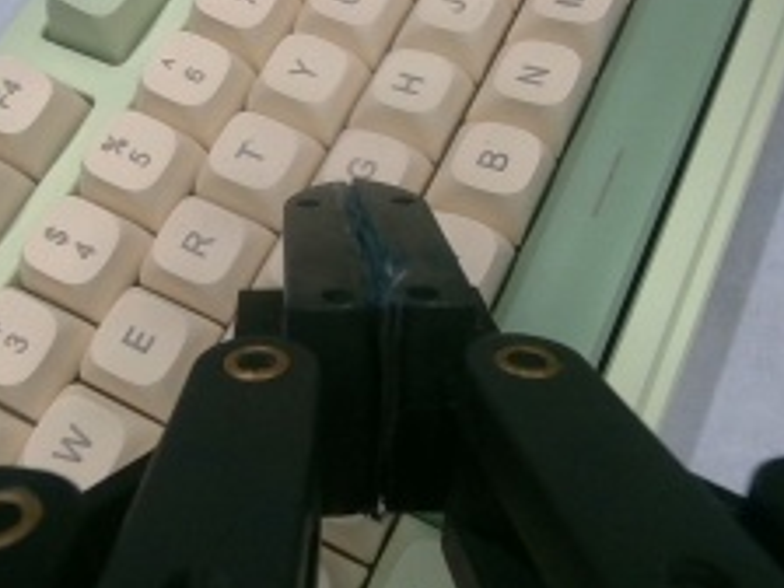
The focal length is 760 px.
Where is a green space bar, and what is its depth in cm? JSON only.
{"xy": [572, 274], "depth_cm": 11.7}
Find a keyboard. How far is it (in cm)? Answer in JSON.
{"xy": [502, 43], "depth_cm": 14.1}
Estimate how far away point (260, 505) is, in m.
0.057
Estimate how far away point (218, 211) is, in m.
0.127
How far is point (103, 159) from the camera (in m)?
0.130
